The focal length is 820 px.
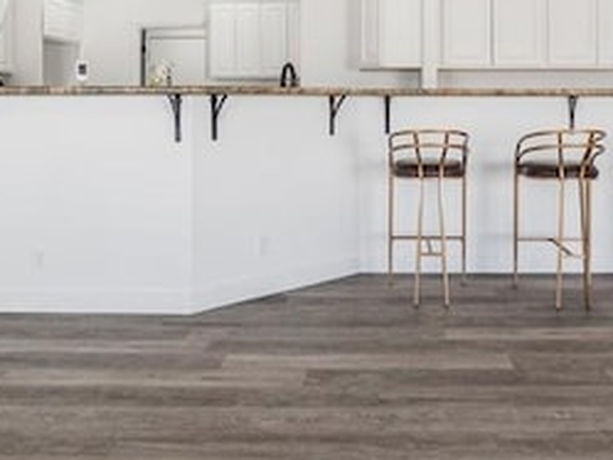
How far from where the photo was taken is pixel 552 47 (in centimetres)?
640

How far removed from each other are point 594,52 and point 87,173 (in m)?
4.25

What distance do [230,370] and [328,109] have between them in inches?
82.1

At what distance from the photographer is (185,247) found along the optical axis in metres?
4.11

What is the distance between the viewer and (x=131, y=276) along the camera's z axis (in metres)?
4.16

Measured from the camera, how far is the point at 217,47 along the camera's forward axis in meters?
8.76

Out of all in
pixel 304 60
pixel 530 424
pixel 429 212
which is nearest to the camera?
pixel 530 424

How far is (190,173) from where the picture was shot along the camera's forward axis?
405cm

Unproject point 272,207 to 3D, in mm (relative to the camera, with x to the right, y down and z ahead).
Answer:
(-177, -130, 4545)

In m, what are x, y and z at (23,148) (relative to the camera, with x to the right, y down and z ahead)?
(-1.37, -0.41, 4.13)

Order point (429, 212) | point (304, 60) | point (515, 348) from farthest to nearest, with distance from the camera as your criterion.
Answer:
point (304, 60) > point (429, 212) > point (515, 348)

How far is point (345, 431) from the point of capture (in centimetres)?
257

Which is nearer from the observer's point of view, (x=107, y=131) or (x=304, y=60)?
(x=107, y=131)

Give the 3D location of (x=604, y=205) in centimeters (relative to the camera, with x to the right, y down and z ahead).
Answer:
(187, -16, 497)

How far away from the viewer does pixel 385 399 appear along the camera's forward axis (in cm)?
284

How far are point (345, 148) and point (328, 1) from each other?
2.37m

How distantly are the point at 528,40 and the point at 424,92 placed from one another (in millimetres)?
2050

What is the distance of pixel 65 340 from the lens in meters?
3.70

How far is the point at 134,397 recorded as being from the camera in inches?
116

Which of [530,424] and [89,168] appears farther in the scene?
[89,168]

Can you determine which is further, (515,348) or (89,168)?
(89,168)

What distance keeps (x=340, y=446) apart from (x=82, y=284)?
2.15m

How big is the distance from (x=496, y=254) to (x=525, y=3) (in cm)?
244
